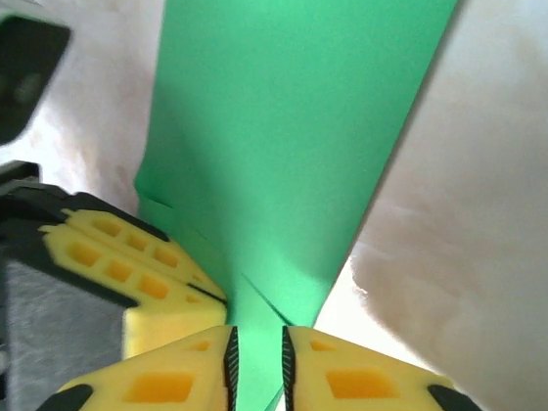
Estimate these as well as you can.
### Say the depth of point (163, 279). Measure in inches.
5.0 in

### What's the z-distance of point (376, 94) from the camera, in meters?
0.089 m

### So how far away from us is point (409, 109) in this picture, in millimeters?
85 mm

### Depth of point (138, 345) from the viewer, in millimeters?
107 mm

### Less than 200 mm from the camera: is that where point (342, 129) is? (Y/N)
Y

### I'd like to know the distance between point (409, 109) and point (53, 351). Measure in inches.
4.4 in

